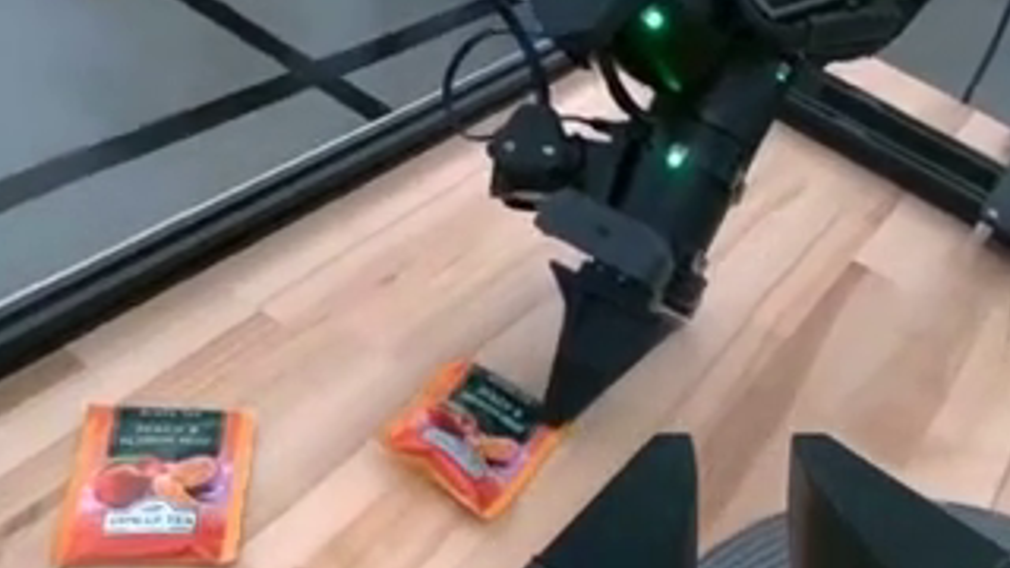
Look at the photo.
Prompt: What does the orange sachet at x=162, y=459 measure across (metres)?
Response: In reality, the orange sachet at x=162, y=459 is 0.065 metres wide.

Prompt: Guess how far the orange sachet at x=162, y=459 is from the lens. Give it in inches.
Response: The distance between the lens and the orange sachet at x=162, y=459 is 16.4 inches.

